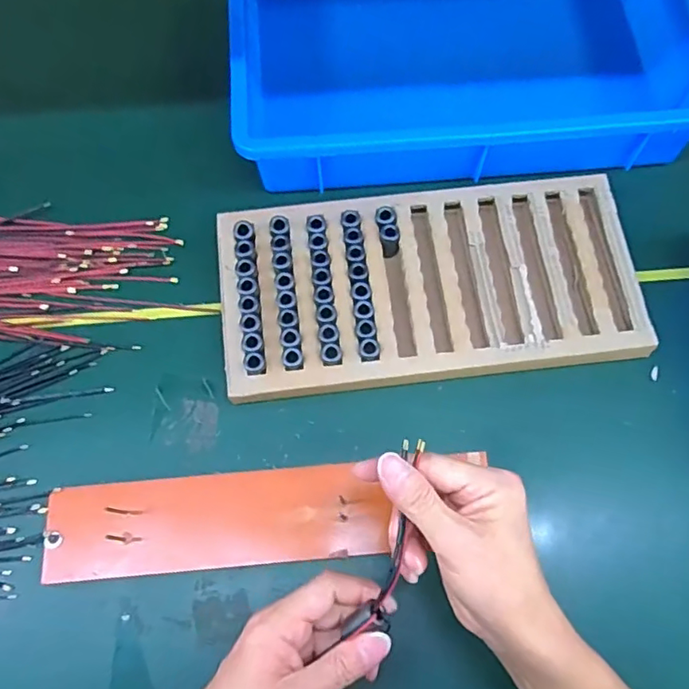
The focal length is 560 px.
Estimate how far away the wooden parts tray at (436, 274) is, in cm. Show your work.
Edges: (220, 310), (632, 263)
Real size ~ 36.9 cm
Size in pixels = sqrt((632 - 220)**2 + (310 - 263)**2) = 415 px
Distance = focal length * real size / size in pixels = 560 * 36.9 / 415 = 49.8 cm
